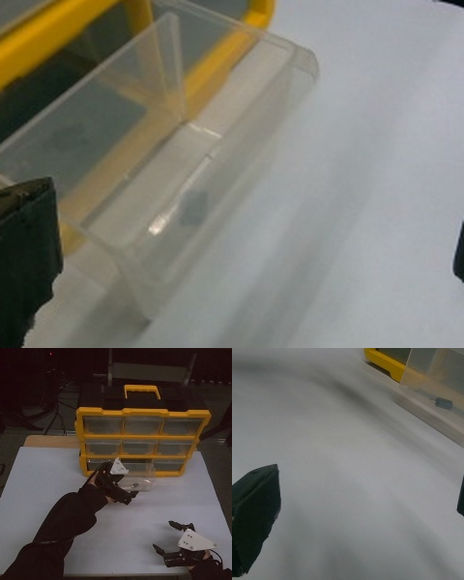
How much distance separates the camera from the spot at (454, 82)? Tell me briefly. It's roughly 311 mm from the lens.
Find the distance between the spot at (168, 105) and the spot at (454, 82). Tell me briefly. approx 218 mm
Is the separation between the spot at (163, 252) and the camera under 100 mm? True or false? false
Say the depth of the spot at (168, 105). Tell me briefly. 244 mm.
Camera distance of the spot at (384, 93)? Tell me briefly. Around 304 mm.
